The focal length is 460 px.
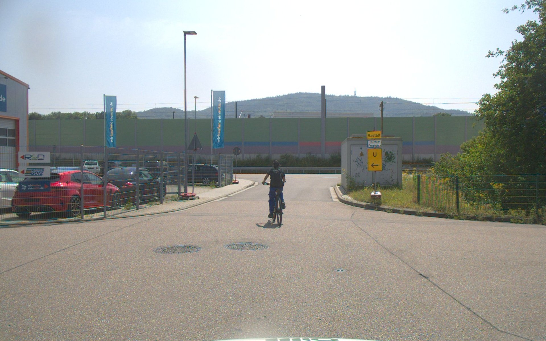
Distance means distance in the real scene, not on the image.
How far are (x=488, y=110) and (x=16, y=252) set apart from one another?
58.6 feet

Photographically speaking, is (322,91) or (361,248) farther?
(322,91)

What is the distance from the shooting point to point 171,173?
66.6 feet

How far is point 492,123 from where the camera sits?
1911 centimetres

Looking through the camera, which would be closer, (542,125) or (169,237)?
(169,237)

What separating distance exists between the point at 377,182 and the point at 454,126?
38401mm

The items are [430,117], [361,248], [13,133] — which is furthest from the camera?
[430,117]

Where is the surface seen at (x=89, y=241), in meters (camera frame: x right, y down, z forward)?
(-3.77, 1.41, 9.21)

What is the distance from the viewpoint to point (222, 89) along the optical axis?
42.5m

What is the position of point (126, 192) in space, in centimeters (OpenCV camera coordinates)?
(-508, 80, 1550)

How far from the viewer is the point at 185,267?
22.4ft

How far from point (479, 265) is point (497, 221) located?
6.88m

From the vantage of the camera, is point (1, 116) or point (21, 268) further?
point (1, 116)

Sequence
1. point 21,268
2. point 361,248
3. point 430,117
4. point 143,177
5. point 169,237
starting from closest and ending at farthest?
1. point 21,268
2. point 361,248
3. point 169,237
4. point 143,177
5. point 430,117

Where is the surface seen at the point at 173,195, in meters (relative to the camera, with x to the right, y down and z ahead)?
(-5.16, 1.34, 22.85)

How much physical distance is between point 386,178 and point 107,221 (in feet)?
54.1

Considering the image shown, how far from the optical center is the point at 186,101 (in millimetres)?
22078

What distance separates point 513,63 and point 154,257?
1843cm

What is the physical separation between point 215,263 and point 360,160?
19.3 metres

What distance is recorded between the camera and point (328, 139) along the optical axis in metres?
60.4

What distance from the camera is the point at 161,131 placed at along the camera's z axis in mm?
63020

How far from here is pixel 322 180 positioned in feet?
132

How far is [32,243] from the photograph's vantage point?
9.04 metres
